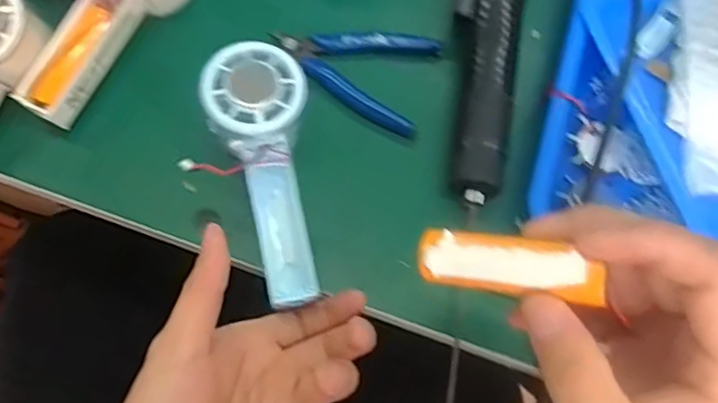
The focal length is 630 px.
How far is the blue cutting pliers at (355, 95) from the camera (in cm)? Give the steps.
Edge pixels: (270, 33), (413, 135)
Physical span across the view ~ 12.1 cm
Span in the image = sqrt((413 - 270)**2 + (135 - 33)**2) = 176 px
Distance from the camera = focal length * physical span / span in the image = 630 * 12.1 / 176 = 43.3 cm
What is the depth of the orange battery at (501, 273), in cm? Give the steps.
Edge pixels: (417, 253), (606, 277)
Physical span across the view ~ 7.4 cm
Span in the image = sqrt((606 - 417)**2 + (277 - 253)**2) = 191 px
Distance from the camera = focal length * physical span / span in the image = 630 * 7.4 / 191 = 24.4 cm
